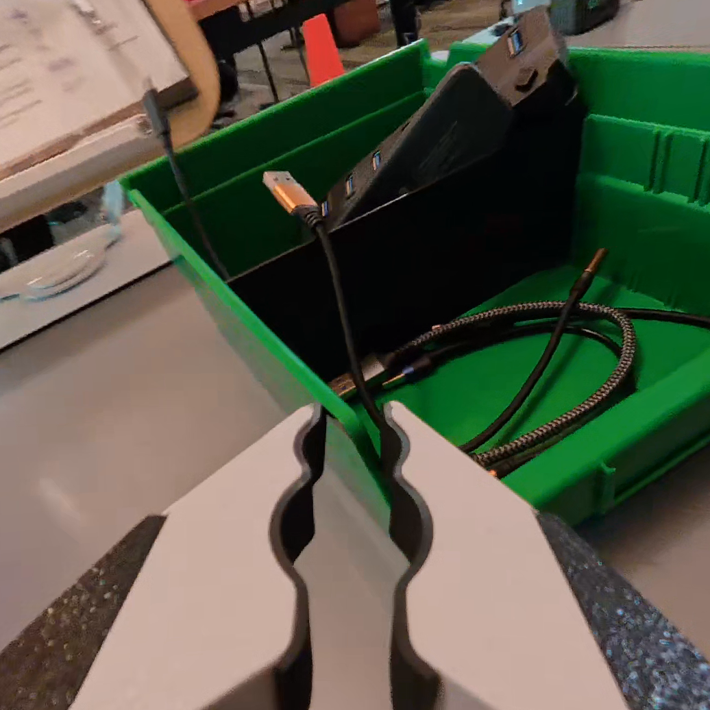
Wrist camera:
- Can you tell how far the spot at pixel (x=548, y=521) is from the camera, in mm?
- 91 millimeters
- What distance is the spot at pixel (x=509, y=688) from the camera at, in mm?
- 61 millimeters
- If I'm looking through this camera, how far away is the spot at pixel (x=5, y=559), in mm?
- 262 millimeters
- Which sits closer to the camera, the spot at pixel (x=317, y=418) or the spot at pixel (x=133, y=630), in this frame?
- the spot at pixel (x=133, y=630)
